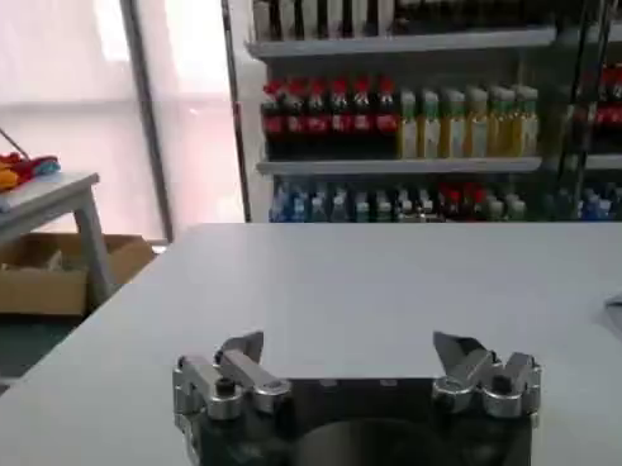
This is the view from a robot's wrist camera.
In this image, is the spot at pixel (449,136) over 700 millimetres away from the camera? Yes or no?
yes
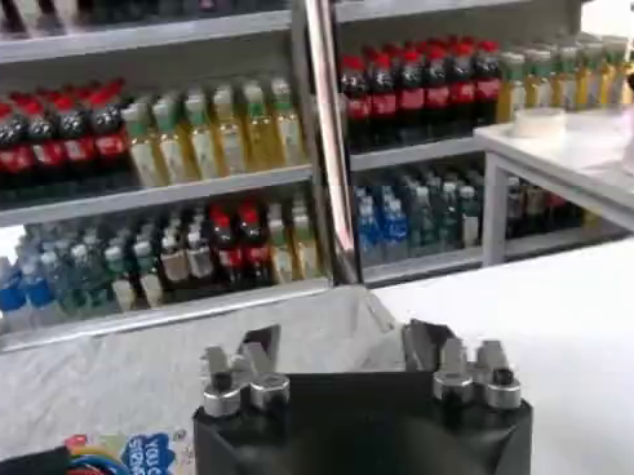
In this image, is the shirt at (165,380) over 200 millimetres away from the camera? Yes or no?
yes
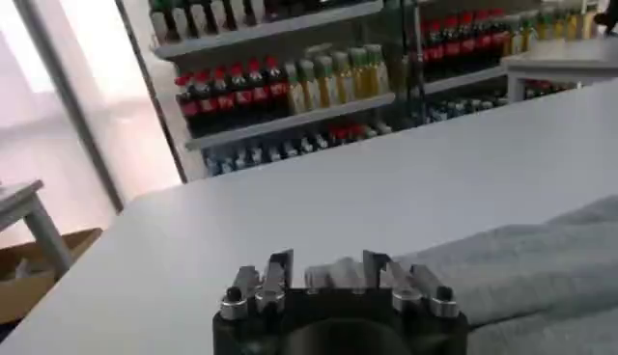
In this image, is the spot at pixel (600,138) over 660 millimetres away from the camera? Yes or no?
no
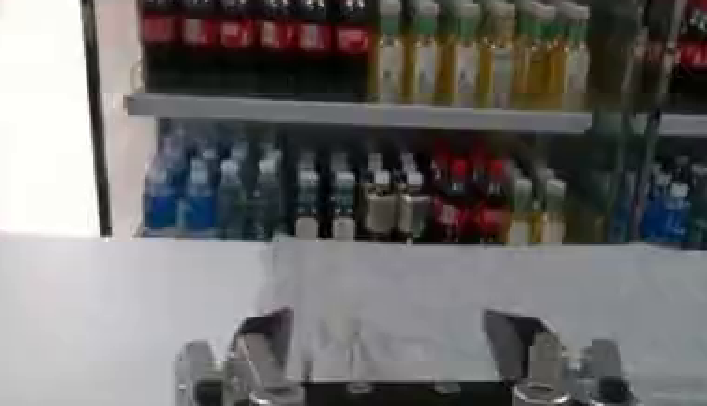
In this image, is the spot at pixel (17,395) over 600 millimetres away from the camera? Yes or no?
no
